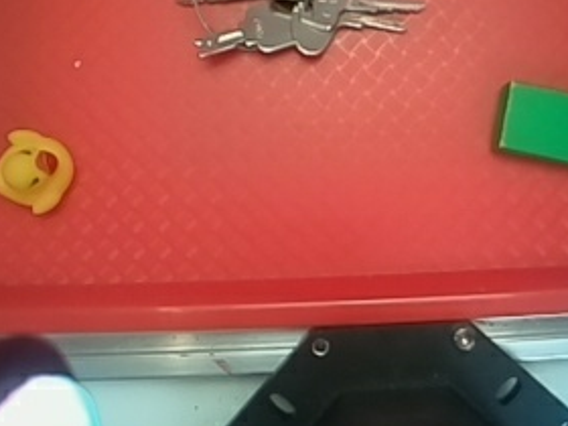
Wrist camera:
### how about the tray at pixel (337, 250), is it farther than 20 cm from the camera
yep

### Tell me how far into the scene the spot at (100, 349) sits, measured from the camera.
The camera's distance to the spot at (100, 349) comes out to 30.5 cm.

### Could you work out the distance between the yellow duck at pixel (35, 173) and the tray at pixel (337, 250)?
Going straight from the yellow duck at pixel (35, 173) to the tray at pixel (337, 250) covers 13.3 cm.

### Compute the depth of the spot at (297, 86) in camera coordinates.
The spot at (297, 86) has a depth from the camera of 29.5 cm.

